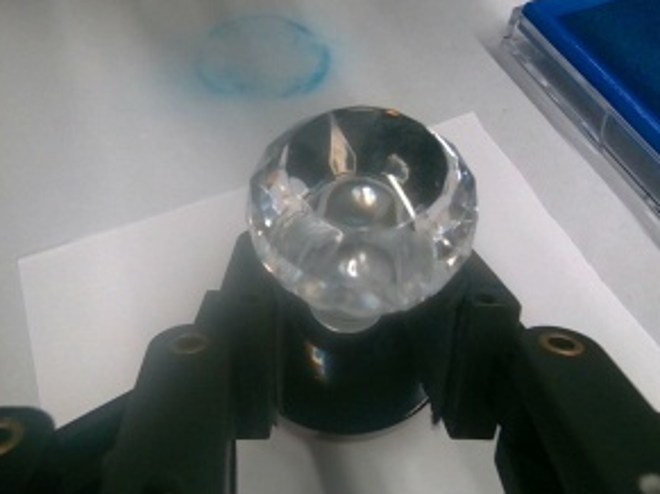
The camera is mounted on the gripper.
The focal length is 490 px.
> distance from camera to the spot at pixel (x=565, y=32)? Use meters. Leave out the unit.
0.165
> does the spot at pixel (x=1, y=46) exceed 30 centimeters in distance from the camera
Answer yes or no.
No
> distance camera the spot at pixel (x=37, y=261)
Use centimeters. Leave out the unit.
13.5
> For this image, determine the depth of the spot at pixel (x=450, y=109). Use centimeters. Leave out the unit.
16.7
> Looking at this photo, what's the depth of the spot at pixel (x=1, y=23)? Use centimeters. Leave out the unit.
18.4
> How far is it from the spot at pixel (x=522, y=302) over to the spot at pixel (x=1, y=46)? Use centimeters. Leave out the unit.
20.1
